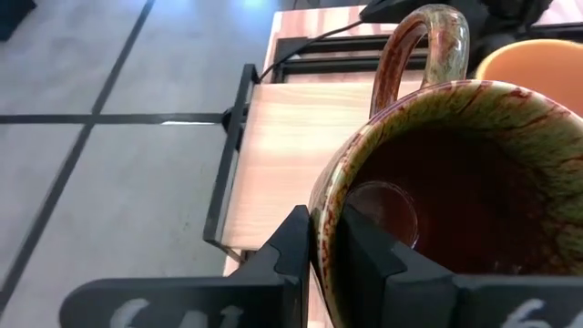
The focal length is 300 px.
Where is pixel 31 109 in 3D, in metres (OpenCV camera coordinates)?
(-1.653, -0.358, 1.834)

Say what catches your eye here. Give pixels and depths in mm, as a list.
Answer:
- olive-brown mug (455, 197): 139 mm
- shelf (291, 145): 301 mm
- orange-lined mug (537, 63): 196 mm

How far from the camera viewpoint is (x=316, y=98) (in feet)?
1.065

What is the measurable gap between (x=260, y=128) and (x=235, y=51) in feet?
5.463

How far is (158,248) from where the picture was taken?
1293 mm

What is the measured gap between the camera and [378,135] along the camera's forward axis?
0.302ft

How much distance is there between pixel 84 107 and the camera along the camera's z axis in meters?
1.771

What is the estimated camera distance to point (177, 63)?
6.003 ft

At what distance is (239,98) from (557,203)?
10.36 inches

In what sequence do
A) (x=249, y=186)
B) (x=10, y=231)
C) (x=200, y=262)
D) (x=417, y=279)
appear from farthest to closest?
1. (x=10, y=231)
2. (x=200, y=262)
3. (x=249, y=186)
4. (x=417, y=279)

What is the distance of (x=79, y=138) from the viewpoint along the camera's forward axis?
1660mm

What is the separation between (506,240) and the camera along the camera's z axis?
0.404 feet

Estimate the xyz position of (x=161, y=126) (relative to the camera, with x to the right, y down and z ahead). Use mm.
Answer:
(-728, -222, 1611)

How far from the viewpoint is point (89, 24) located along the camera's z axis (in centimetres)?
215.8

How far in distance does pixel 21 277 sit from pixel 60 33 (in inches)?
69.69

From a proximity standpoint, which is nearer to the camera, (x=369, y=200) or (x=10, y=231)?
(x=369, y=200)

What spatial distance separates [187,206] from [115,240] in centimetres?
36.2

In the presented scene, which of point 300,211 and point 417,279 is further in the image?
point 300,211
